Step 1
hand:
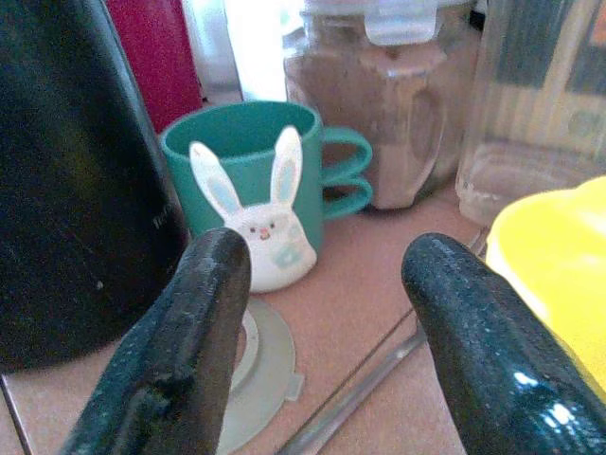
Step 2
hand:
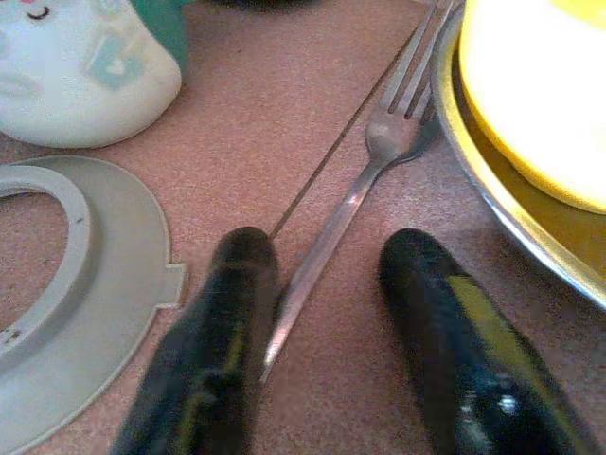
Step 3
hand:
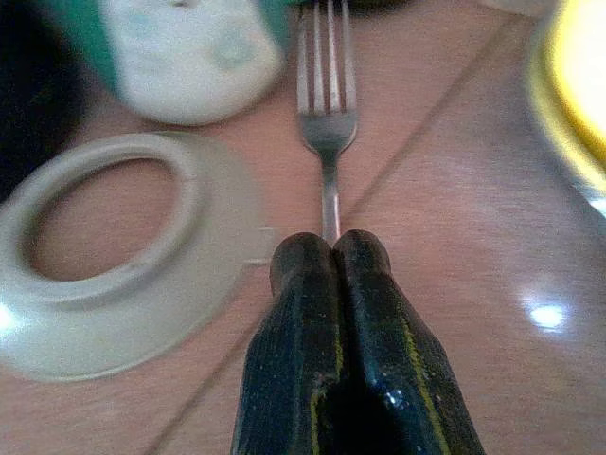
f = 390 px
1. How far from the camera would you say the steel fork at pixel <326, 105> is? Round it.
15 centimetres
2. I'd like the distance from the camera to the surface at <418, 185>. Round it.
13 centimetres
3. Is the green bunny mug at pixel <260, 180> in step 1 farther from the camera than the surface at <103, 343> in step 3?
yes
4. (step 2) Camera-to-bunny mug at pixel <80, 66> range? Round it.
10 centimetres
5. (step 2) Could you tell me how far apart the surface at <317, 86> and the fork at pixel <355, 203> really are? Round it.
6 centimetres
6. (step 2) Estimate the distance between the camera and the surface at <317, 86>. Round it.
15 centimetres
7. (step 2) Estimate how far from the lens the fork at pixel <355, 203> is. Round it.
12 centimetres
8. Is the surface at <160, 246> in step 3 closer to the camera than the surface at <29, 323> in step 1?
yes
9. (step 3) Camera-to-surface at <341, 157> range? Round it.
14 centimetres
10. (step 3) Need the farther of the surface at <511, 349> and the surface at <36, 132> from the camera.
the surface at <36, 132>
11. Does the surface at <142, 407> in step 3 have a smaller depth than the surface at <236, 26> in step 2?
yes
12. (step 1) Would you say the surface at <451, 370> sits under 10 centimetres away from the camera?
yes
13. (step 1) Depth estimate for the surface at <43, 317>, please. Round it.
18 centimetres
